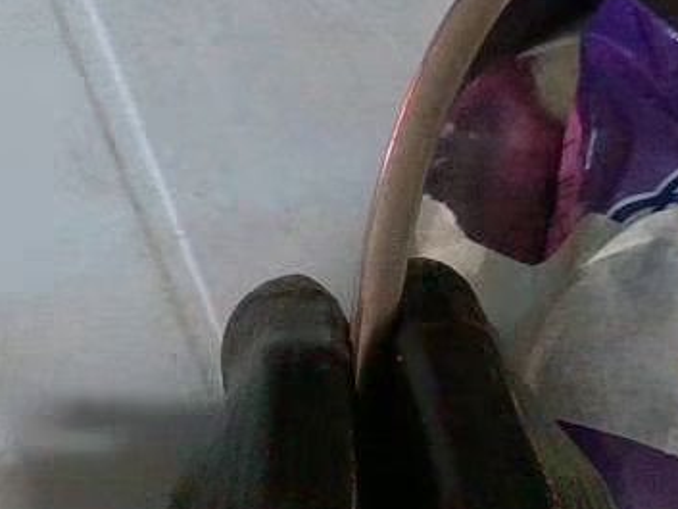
Q: Is the spot at (x=600, y=425) more than 20 cm from where the picture was taken?
A: No
Q: From this vantage point, how far off is the spot at (x=315, y=308)?
A: 8.1 cm
Q: Distance of the spot at (x=557, y=329) from the lens?
A: 11.7 cm
Q: Estimate depth: the spot at (x=327, y=492).
A: 6.0 cm
Q: the depth at the spot at (x=294, y=346)?
A: 7.4 cm
Q: From the camera, how far is the spot at (x=133, y=402)?
A: 11.3 cm
